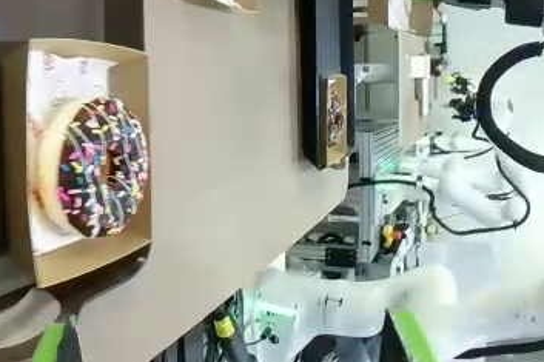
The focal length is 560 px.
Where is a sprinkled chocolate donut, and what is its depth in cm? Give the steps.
Location: (94, 144)
Opposite edges: (92, 100), (92, 236)
Apparent span = 236 − 100 = 136 px
Real span ≈ 8.7 cm
Distance from the camera = focal length × real span ÷ apparent span = 560 × 8.7 ÷ 136 = 35.8 cm
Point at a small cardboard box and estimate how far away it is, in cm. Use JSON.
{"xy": [83, 256], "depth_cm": 36.1}
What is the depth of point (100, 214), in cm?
35.1
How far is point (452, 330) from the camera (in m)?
0.91
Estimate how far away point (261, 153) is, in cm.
71.8
